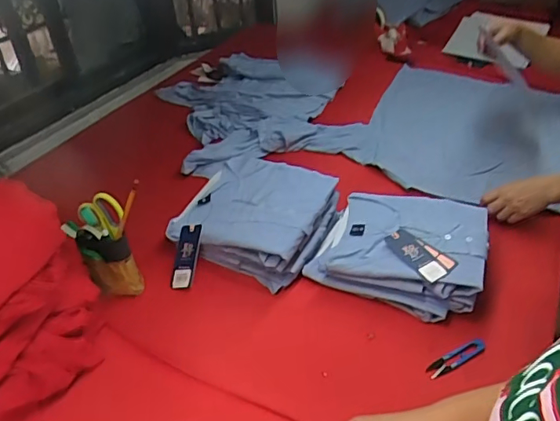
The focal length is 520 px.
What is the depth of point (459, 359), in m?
0.794
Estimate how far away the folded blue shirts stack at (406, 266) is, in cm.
95.0
